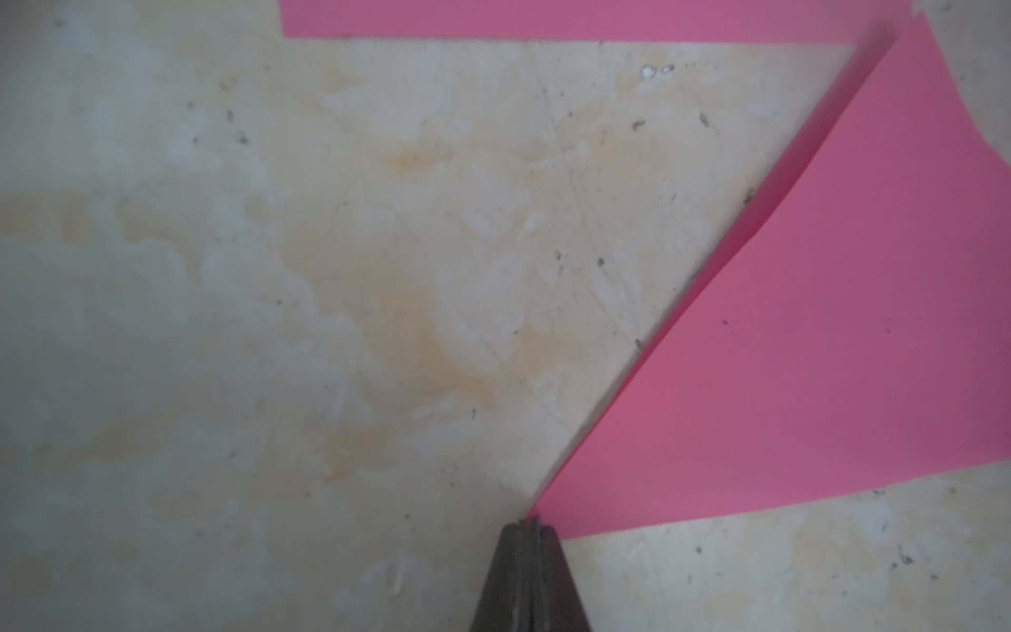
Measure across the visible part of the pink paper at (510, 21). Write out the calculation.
True size ≈ 18.1 cm
Edges: (281, 21), (907, 21)
Size in the image = 907 − 281 = 626 px
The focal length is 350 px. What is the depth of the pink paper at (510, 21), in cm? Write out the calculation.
Depth = focal length × true size / size in the image = 350 × 18.1 / 626 = 10.1 cm
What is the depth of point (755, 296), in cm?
10.3
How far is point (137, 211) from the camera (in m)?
0.08
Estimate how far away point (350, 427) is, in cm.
8.8
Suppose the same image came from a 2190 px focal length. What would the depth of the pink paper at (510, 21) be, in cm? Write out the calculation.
Depth = focal length × true size / size in the image = 2190 × 18.1 / 626 = 63.3 cm
